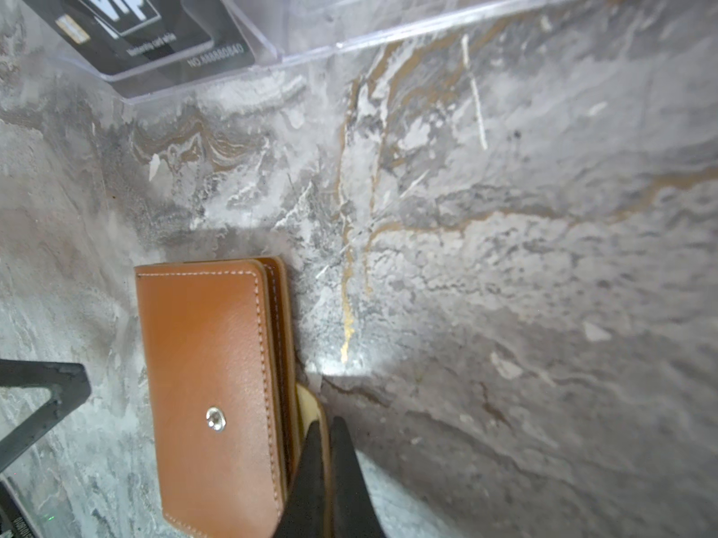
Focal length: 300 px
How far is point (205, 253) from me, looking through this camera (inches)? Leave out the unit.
4.8
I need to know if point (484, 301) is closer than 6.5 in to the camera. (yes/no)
Yes
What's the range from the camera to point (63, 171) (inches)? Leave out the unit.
6.7
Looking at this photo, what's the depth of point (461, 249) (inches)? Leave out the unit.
3.2
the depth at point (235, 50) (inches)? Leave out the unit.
3.7
